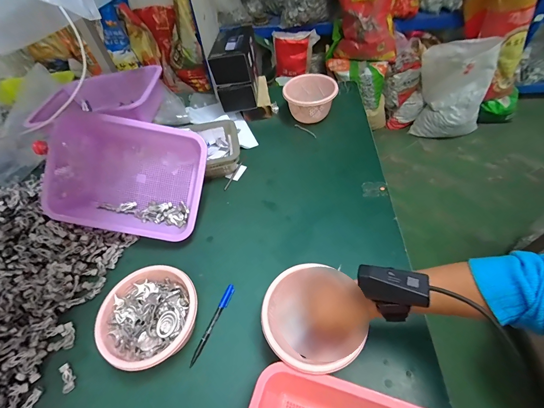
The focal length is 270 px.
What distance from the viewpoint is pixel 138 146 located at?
0.642 metres

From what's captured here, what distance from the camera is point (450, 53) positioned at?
1.508 metres

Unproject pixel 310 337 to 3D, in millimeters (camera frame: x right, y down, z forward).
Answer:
(52, 181, 373)

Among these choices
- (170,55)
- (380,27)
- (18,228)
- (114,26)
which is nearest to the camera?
(18,228)

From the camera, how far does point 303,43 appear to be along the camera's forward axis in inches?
56.26

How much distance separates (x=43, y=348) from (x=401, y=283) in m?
0.575

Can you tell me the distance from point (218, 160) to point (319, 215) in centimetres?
26.5

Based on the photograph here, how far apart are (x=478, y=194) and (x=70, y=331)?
5.579ft

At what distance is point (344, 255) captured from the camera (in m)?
0.547

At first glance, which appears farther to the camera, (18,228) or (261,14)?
(261,14)

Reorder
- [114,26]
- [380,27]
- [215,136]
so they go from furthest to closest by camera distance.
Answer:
[114,26] → [380,27] → [215,136]

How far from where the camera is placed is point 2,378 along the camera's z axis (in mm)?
431

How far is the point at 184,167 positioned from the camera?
62.2 centimetres

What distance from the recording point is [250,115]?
81.4cm

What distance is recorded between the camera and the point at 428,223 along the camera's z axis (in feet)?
4.274

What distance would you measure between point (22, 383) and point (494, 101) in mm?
2441

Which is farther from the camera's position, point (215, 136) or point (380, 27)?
point (380, 27)

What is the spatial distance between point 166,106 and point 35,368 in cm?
62.3

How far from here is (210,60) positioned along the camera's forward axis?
0.696 metres

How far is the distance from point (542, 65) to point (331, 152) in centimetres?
232.3

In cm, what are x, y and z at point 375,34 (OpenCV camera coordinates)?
(55.7, -91.0, 147.4)

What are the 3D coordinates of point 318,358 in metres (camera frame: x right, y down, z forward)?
(0.062, 0.205, 0.364)

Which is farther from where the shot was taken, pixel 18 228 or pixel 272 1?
pixel 272 1
